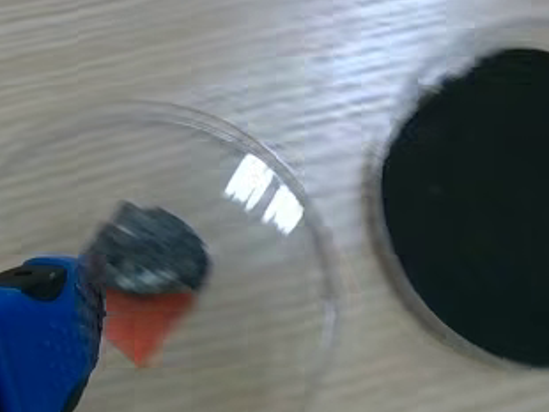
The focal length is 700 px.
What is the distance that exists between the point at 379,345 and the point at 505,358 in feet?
0.098

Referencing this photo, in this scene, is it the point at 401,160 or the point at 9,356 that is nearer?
the point at 9,356

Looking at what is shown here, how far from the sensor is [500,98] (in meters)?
0.180

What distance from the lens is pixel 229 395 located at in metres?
0.161

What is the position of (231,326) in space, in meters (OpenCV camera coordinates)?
(-0.010, 0.029, 0.166)

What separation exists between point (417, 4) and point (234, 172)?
6.9cm

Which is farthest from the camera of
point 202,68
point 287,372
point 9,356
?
point 202,68

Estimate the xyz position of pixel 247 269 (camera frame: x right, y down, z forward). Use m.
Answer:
(-0.007, 0.016, 0.169)

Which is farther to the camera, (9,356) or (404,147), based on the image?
(404,147)

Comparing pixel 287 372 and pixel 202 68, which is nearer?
pixel 287 372

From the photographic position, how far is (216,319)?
16.6 centimetres

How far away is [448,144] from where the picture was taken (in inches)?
6.84

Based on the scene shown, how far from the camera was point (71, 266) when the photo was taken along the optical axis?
0.108m

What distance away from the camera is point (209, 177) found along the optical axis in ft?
0.576

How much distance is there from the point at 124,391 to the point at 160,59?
0.083 meters

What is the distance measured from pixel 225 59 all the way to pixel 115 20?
1.16 inches

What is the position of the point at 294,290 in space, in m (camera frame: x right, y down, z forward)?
(0.005, 0.021, 0.168)

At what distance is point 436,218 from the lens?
0.165 metres

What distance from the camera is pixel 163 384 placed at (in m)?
0.161

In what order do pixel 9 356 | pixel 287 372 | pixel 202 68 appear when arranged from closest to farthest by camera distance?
pixel 9 356 < pixel 287 372 < pixel 202 68

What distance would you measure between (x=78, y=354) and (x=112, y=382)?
5.5cm

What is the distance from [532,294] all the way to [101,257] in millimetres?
99

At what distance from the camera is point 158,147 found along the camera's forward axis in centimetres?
17.7
